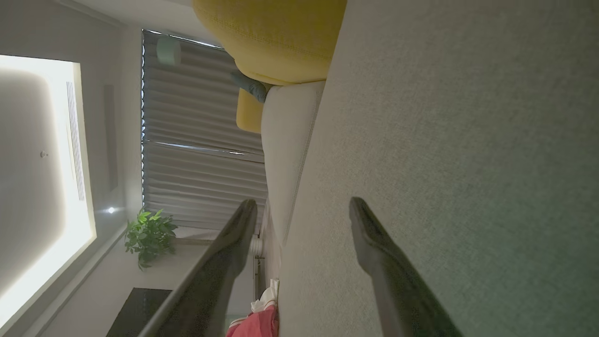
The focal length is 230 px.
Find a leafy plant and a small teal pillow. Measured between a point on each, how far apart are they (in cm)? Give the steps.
Leafy plant: at (150, 234), depth ≈ 317.4 cm
Small teal pillow: at (259, 90), depth ≈ 229.0 cm
Difference across the image ≈ 232.8 cm
Depth difference = 317.4 − 229.0 = 88.4 cm
Total distance = √(difference across the image² + depth difference²) = √(232.8² + 88.4²) = 249.0 cm
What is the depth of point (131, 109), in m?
3.268
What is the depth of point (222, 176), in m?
3.997
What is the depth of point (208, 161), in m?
3.860
